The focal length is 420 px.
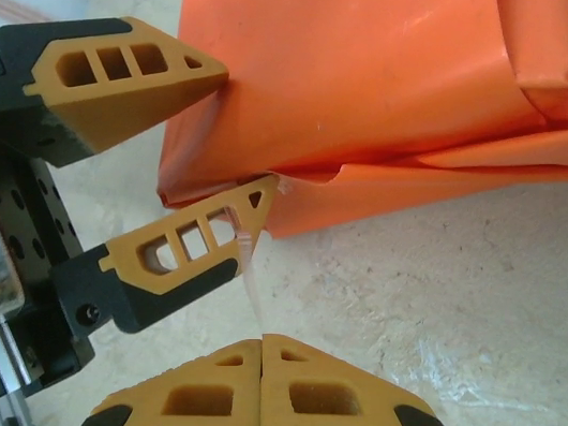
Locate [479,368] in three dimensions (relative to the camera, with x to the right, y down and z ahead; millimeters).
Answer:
(64, 51, 142)

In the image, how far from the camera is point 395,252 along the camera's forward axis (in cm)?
17.2

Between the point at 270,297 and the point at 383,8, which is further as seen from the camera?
the point at 270,297

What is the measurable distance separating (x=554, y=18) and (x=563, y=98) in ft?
0.048

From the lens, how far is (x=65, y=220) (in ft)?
0.501

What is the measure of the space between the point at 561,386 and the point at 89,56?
169mm

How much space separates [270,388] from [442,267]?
107 millimetres

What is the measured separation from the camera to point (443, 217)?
0.528 feet

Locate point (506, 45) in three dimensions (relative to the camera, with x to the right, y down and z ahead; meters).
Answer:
(0.041, -0.031, 0.079)

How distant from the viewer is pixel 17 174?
132 millimetres

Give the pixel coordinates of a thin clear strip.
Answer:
(251, 282)

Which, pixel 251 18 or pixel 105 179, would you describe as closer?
pixel 251 18

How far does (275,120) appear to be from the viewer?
12.4cm

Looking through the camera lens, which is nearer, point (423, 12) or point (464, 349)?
point (423, 12)

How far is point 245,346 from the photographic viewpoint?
8.7 centimetres

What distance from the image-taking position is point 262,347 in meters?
0.086

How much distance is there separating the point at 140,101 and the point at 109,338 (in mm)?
266

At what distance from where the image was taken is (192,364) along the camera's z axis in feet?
0.257
